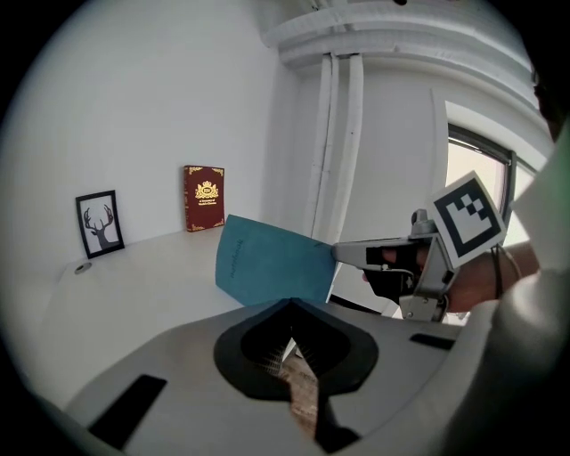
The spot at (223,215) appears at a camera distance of 613 mm.
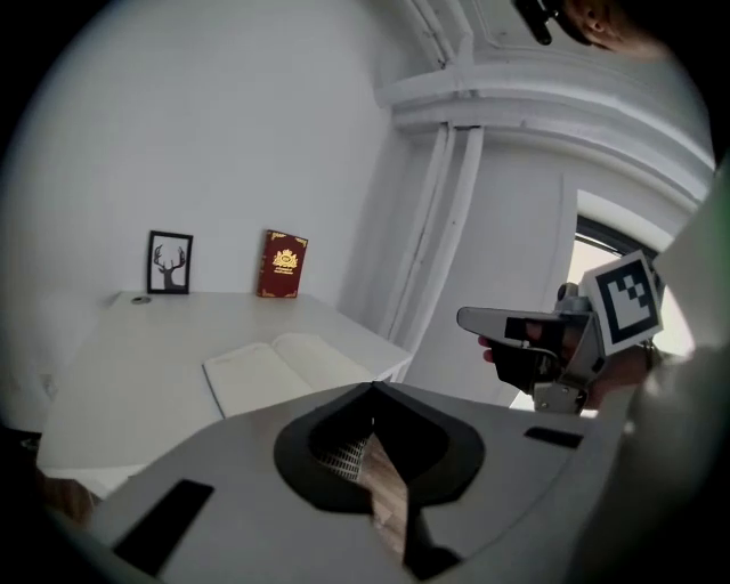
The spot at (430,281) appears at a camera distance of 826 mm.
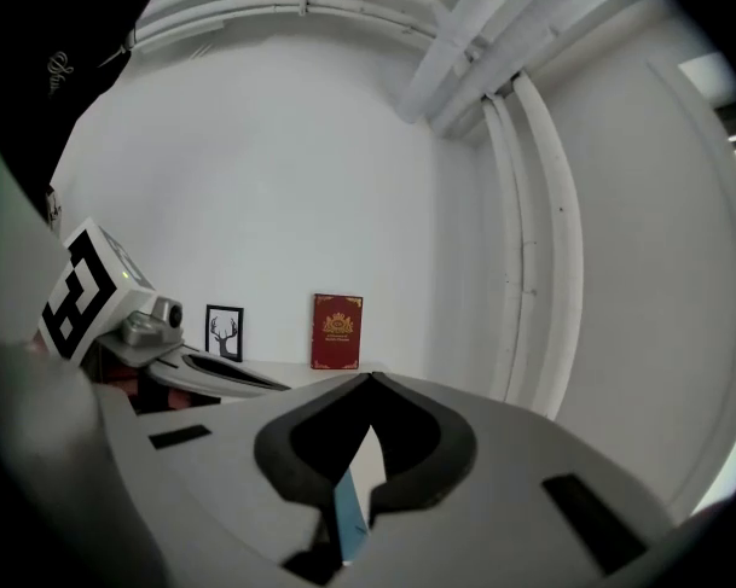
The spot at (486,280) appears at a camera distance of 816 mm.
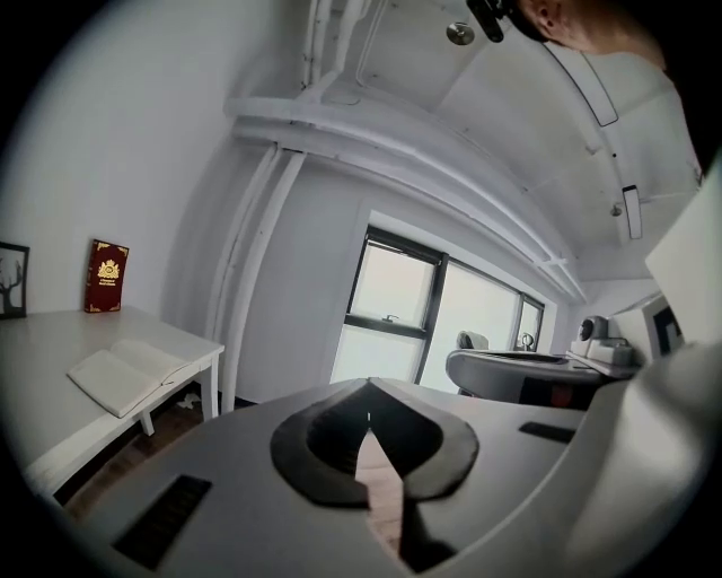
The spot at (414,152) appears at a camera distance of 813 mm.
